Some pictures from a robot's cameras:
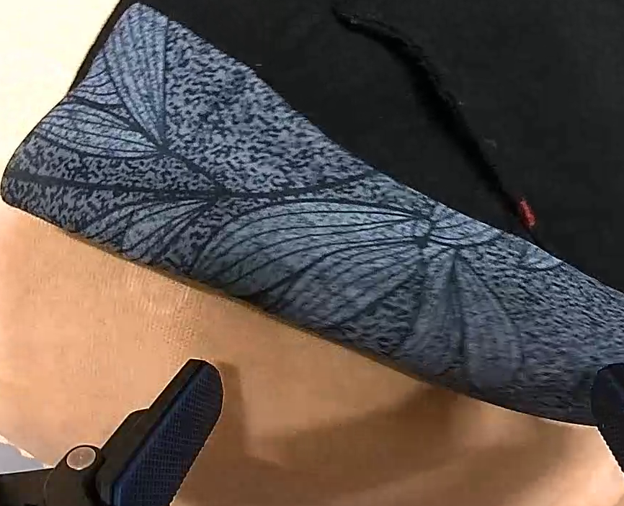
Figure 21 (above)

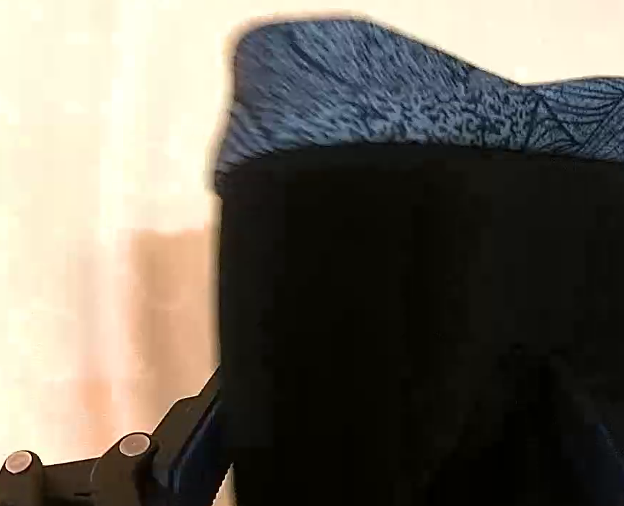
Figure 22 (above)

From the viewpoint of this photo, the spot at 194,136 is 7.2 inches away.
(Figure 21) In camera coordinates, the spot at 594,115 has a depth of 5.1 inches.
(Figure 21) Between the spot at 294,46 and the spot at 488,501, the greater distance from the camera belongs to the spot at 488,501.
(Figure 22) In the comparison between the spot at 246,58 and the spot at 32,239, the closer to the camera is the spot at 246,58.
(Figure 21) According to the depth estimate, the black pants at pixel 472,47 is 4.5 inches from the camera.
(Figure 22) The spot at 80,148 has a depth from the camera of 7.1 inches.
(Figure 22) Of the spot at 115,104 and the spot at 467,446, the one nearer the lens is the spot at 467,446.
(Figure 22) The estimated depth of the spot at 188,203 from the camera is 7.0 inches.
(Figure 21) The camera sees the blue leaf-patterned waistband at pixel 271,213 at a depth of 4.1 inches.
